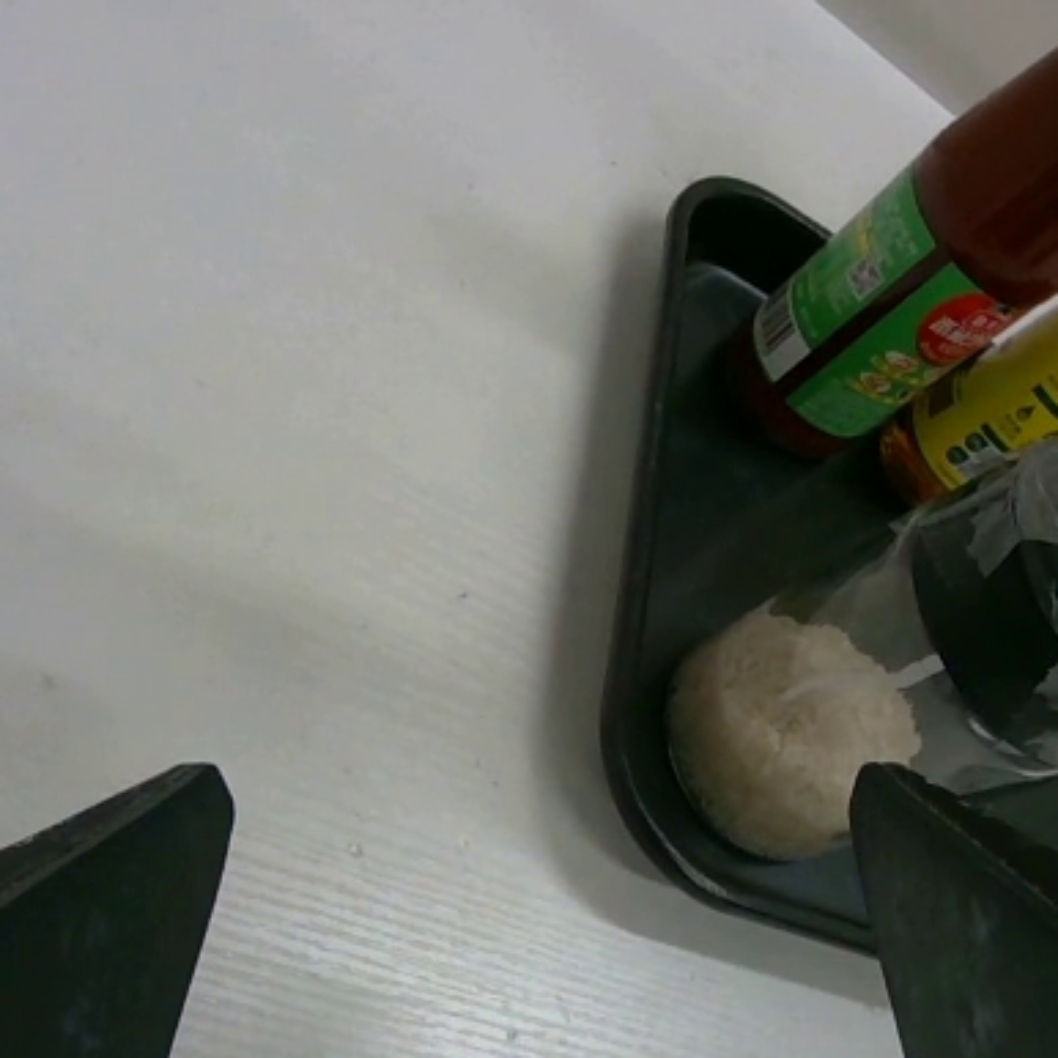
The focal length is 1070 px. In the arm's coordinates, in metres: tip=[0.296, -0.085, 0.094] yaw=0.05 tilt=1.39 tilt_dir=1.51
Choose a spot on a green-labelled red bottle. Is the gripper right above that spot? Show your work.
Green-labelled red bottle: pixel (1001, 204)
Going straight down, the gripper lands at: (321, 918)
Error right in the image ≈ 0.116 m
Error up in the image ≈ 0.169 m
Image right, in the arm's axes = (cos(yaw), sin(yaw)) = (cos(0.05), sin(0.05)) = (0.999, 0.050)
Image up, in the arm's axes = (-sin(yaw), cos(yaw)) = (-0.050, 0.999)
Move = error right × image right + error up × image up = 0.116 × (0.999, 0.050) + 0.169 × (-0.050, 0.999) = (0.107, 0.175) m
New position = tip + move = (0.296, -0.085) + (0.107, 0.175) = (0.403, 0.090) m
Distance to move = √(0.107² + 0.175²) = 0.205 m
Lined up (within 0.02 m)? 0.205 ≥ 0.02, so no
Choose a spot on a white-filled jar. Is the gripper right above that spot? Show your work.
White-filled jar: pixel (809, 724)
Going straight down, the gripper lands at: (321, 918)
Error right in the image ≈ 0.093 m
Error up in the image ≈ 0.046 m
Image right, in the arm's axes = (cos(yaw), sin(yaw)) = (cos(0.05), sin(0.05)) = (0.999, 0.050)
Image up, in the arm's axes = (-sin(yaw), cos(yaw)) = (-0.050, 0.999)
Move = error right × image right + error up × image up = 0.093 × (0.999, 0.050) + 0.046 × (-0.050, 0.999) = (0.091, 0.051) m
New position = tip + move = (0.296, -0.085) + (0.091, 0.051) = (0.387, -0.034) m
Distance to move = √(0.091² + 0.051²) = 0.104 m
Lined up (within 0.02 m)? 0.104 ≥ 0.02, so no
